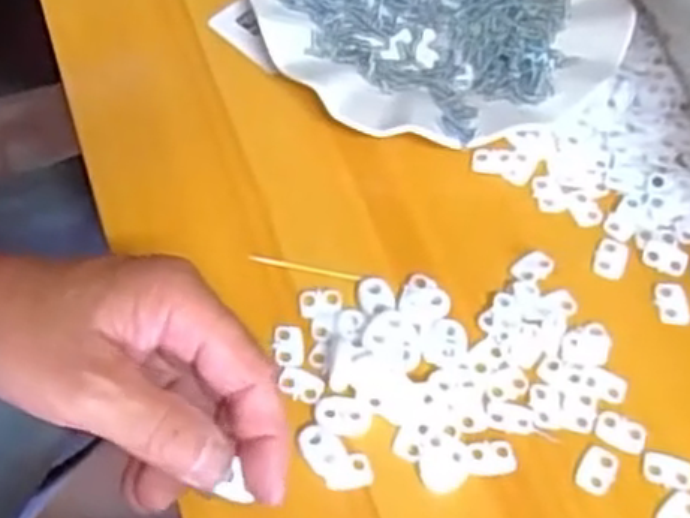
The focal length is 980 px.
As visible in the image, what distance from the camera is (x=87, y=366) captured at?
0.320 metres

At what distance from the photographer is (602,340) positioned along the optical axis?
1.491ft

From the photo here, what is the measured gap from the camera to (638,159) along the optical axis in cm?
50.1

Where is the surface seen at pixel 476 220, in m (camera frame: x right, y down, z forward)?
(0.059, -0.018, 0.480)

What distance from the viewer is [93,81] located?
1.591 ft

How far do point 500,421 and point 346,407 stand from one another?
2.48 inches

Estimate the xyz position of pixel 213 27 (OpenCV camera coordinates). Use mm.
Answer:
(-69, -123, 516)

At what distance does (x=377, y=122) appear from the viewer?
1.548 feet

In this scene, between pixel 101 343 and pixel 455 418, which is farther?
pixel 455 418

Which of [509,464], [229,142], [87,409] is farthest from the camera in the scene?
[229,142]

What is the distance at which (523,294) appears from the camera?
457 millimetres

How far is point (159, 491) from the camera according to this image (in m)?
0.354

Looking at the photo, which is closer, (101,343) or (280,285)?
(101,343)

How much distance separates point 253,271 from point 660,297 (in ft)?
0.581

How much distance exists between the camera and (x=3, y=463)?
0.508m

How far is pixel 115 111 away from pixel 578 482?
0.266m

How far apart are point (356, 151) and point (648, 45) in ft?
0.518

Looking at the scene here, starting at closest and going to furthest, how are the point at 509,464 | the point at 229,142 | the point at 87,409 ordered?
the point at 87,409, the point at 509,464, the point at 229,142

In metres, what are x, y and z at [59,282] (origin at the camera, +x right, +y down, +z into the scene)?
(-0.098, 0.008, 0.329)

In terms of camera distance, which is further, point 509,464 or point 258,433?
point 509,464

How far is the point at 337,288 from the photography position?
0.448 m

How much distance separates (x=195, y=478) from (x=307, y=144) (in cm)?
20.4

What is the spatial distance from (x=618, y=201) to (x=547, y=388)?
0.104m
